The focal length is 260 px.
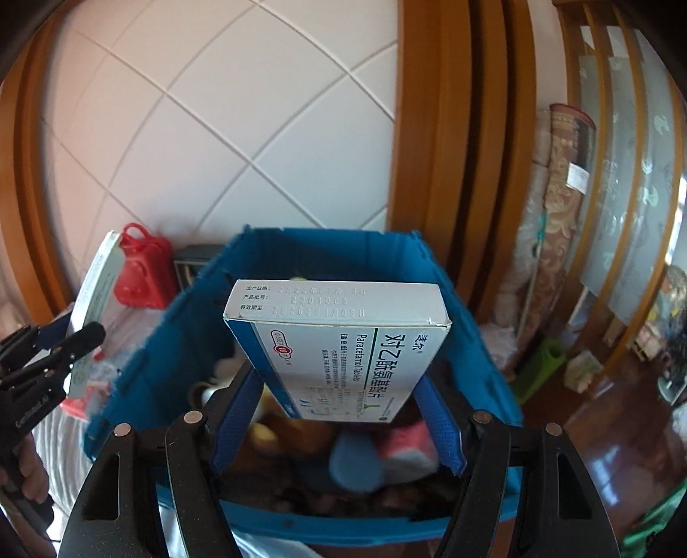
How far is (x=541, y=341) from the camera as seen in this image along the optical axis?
1016mm

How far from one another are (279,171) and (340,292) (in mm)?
782

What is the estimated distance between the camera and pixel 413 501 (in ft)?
0.830

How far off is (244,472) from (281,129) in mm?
825

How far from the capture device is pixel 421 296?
0.084 metres

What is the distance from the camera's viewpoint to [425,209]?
0.758 m

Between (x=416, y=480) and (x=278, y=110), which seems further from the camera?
(x=278, y=110)

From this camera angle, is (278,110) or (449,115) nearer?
(449,115)

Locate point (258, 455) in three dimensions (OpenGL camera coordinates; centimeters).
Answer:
(-9.0, -18.4, -24.9)

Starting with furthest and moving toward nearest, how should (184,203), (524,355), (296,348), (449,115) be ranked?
(524,355), (184,203), (449,115), (296,348)

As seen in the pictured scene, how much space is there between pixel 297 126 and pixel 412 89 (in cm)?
35.4

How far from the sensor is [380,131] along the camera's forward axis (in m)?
0.711

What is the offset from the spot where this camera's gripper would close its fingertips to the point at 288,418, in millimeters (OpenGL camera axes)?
(-51, -89, -110)

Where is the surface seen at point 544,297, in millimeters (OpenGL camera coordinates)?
(857, -23, -868)

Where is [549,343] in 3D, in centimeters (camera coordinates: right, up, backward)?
(99.3, -24.5, -94.4)

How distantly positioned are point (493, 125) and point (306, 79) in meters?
0.574

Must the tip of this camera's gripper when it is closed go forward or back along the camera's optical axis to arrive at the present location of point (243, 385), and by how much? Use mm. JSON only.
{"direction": "back", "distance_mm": 36}

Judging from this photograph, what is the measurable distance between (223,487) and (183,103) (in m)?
0.987

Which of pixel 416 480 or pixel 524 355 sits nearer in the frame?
pixel 416 480

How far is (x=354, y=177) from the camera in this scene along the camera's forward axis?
786 millimetres

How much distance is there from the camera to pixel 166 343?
0.889 ft

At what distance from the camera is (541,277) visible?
83.4 centimetres

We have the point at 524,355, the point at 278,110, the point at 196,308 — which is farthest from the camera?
the point at 524,355

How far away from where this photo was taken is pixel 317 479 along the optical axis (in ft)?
0.888

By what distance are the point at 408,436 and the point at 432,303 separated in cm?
22.5

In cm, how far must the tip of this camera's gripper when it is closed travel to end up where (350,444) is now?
16.8

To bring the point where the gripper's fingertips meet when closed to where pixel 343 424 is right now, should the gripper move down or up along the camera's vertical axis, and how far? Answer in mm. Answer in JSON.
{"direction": "down", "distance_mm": 110}
